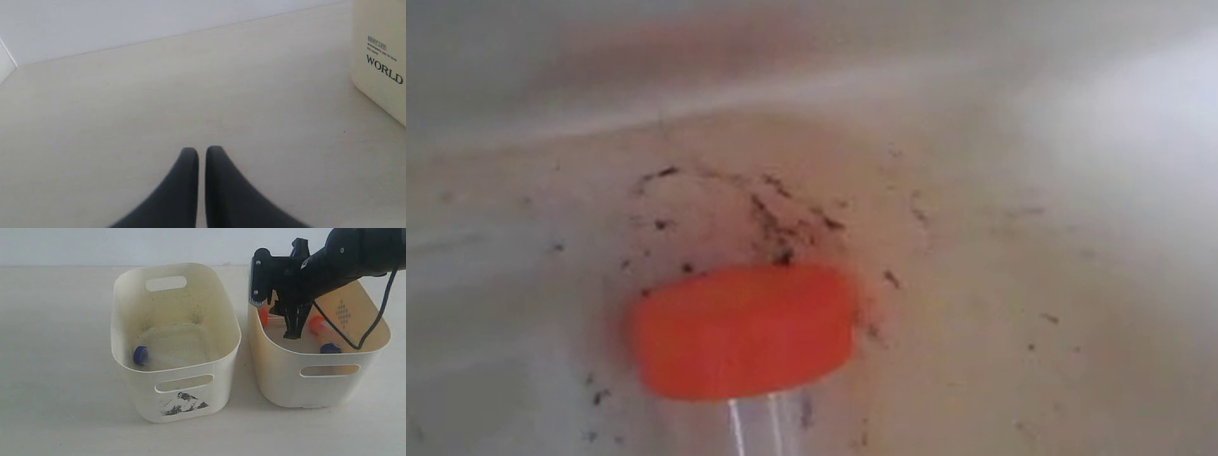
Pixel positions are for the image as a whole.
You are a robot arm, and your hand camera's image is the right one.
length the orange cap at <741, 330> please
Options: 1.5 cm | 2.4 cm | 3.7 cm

3.7 cm

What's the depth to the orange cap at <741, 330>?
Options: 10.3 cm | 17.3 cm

17.3 cm

